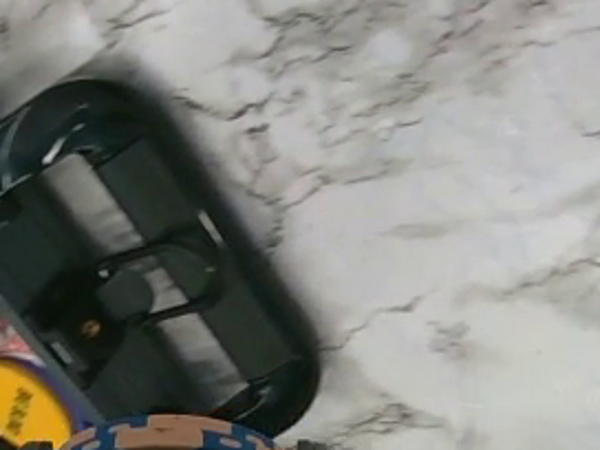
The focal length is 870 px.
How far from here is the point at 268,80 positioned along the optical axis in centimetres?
24.5

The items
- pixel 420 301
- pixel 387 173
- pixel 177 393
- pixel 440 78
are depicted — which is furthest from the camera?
pixel 177 393

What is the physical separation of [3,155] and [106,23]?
4.8 cm

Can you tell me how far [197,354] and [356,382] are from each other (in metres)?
0.060

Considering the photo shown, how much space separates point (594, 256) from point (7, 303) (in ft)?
0.565

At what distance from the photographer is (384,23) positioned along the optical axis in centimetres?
22.4

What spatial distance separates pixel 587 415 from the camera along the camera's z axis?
0.273 m

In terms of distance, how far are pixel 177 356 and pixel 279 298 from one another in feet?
0.190

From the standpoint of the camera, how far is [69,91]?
247 mm

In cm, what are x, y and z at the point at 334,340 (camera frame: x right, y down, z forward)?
(1.1, 3.9, 29.3)

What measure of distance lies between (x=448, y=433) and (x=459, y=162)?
0.107 meters

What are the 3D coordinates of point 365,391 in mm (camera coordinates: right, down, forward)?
(23, 58, 302)

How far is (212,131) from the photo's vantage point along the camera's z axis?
261 mm

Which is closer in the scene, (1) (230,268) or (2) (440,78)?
(2) (440,78)

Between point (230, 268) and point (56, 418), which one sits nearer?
point (230, 268)

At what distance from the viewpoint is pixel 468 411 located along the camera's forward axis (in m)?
0.291

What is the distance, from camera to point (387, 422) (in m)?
0.308

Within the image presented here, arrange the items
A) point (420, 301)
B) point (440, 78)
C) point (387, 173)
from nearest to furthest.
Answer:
point (440, 78) → point (387, 173) → point (420, 301)

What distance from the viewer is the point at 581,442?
281 millimetres

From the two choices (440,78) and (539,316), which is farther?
(539,316)

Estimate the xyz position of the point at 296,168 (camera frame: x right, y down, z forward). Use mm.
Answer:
(-1, -16, 258)

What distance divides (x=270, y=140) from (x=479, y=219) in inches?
2.48

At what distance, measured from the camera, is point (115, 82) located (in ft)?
0.825
